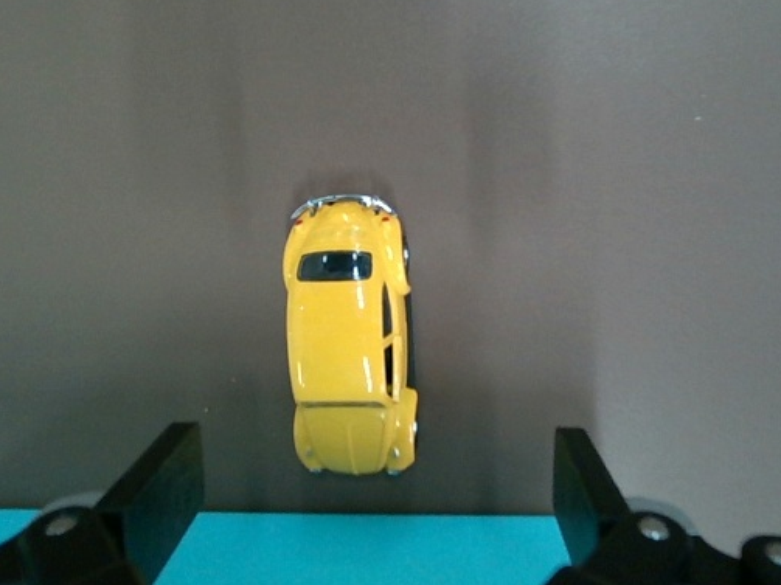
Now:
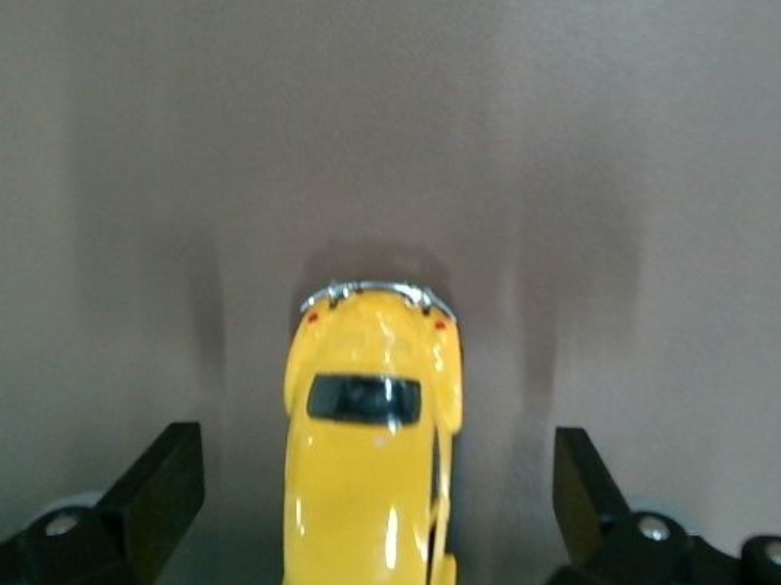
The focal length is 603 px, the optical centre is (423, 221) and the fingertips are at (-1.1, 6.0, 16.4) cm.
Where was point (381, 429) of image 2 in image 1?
[347, 283]
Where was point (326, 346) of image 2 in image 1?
[309, 238]
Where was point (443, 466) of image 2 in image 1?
[393, 312]
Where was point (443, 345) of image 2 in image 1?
[388, 231]
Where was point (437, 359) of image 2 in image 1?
[384, 240]
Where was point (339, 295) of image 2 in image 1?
[316, 206]
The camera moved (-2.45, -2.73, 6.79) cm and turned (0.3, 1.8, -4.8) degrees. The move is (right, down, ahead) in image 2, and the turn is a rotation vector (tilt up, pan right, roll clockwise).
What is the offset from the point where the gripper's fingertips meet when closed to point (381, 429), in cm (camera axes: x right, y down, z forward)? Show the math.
Match in image 1: (347, 283)
Lens distortion: small
Corrected for the turn = (347, 283) rotated by (-0.3, -1.8, 4.8) degrees = (323, 279)
Shift in y = 279 − 429 = -150 px
Pixels from centre = 279 − 221 = 58 px
Depth = (focal length × move down − pixels from centre × move ahead) ÷ shift = (603 × (-2.73) − 58 × 6.79) ÷ (-150) = (-1646.19 − 393.82) ÷ (-150) = -2040.01 ÷ (-150) = 13.6 cm
Right of the camera = (x − centre x) × depth ÷ focal length = (381 − 423) × 13.6 ÷ 603 = -0.9 cm
Down from the camera = (y − centre y) × depth ÷ focal length = (429 − 221) × 13.6 ÷ 603 = 4.7 cm
From the fingertips = (right, down, depth) − fingertips = (-0.9, 4.7, 13.6) − (-1.1, 6.0, 16.4) = (0.2, -1.3, -2.8) cm
Between the fingers? maybe
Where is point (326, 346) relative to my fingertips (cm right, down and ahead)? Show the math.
Match in image 1: (309, 238)
Lens distortion: small
Corrected for the turn = (309, 238) rotated by (-0.3, -1.8, 4.8) degrees = (288, 231)
Shift in y = 231 − 346 = -115 px
Pixels from centre = 231 − 221 = 10 px
Depth = (focal length × move down − pixels from centre × move ahead) ÷ shift = (603 × (-2.73) − 10 × 6.79) ÷ (-115) = (-1646.19 − 67.9) ÷ (-115) = -1714.09 ÷ (-115) = 14.9 cm
Right of the camera = (x − centre x) × depth ÷ focal length = (326 − 423) × 14.9 ÷ 603 = -2.4 cm
Down from the camera = (y − centre y) × depth ÷ focal length = (346 − 221) × 14.9 ÷ 603 = 3.1 cm
From the fingertips = (right, down, depth) − fingertips = (-2.4, 3.1, 14.9) − (-1.1, 6.0, 16.4) = (-1.3, -2.9, -1.5) cm
Between the fingers? no
